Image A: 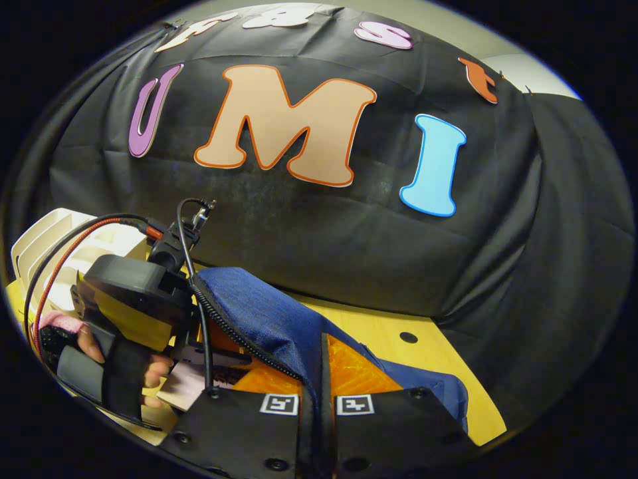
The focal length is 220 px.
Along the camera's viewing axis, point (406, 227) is 47.9 centimetres out.
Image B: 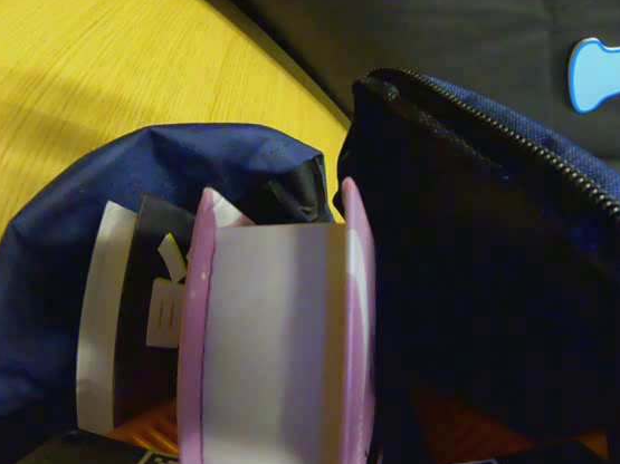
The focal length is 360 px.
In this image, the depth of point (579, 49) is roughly 27.7 centimetres.
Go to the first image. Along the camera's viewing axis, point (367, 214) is 47.1 centimetres out.
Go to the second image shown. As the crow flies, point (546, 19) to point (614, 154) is 41.0 centimetres.
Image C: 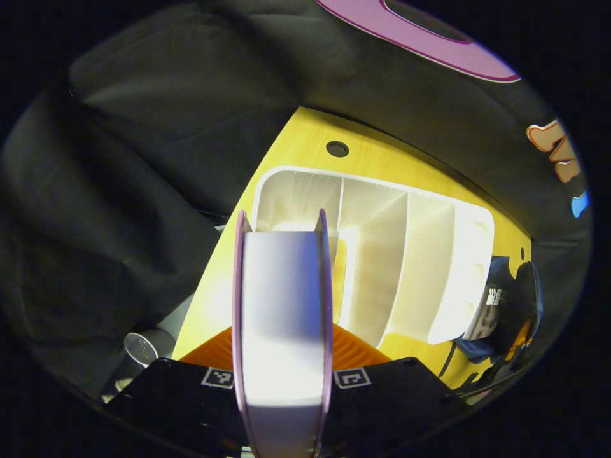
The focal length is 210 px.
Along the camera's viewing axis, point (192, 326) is 26.8 centimetres out.
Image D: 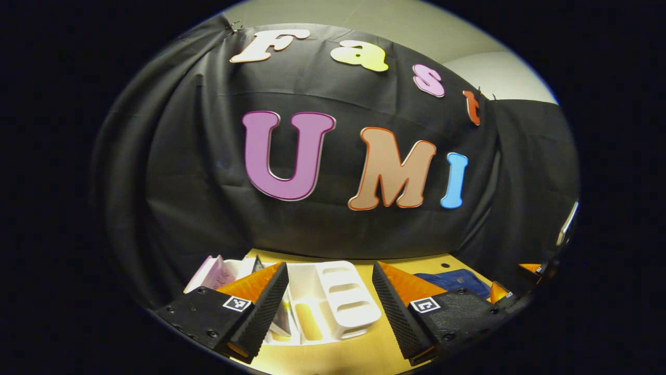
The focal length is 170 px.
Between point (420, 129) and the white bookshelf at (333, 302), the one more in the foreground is the white bookshelf at (333, 302).
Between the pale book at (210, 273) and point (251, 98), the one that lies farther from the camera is point (251, 98).
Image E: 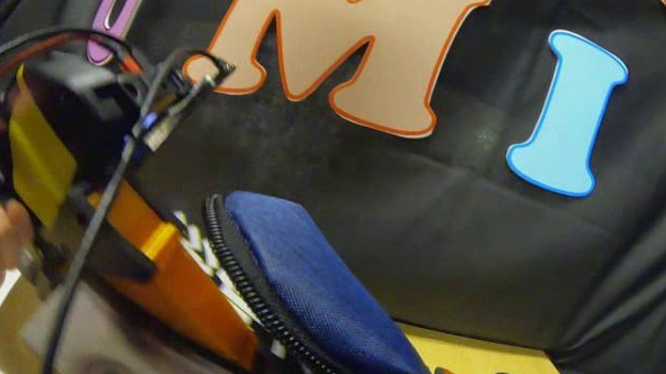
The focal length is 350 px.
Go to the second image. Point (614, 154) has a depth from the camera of 47.3 centimetres.
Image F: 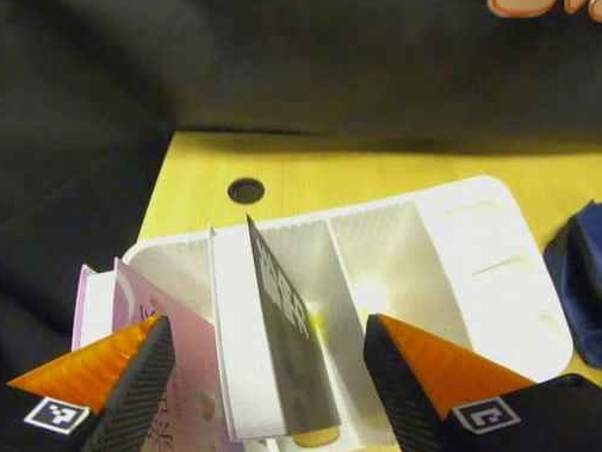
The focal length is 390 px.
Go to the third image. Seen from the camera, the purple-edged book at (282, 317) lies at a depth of 8.0 centimetres.
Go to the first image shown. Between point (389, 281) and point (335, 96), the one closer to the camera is point (335, 96).
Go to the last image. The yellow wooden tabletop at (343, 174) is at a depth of 57.6 centimetres.
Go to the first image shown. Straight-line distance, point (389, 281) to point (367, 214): 21.0 centimetres.
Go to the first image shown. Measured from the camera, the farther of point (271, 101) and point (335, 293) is point (335, 293).
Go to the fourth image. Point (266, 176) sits 51.4 centimetres from the camera.
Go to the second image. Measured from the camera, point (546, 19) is 24.3 centimetres away.
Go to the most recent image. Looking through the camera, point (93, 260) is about 63.9 centimetres away.
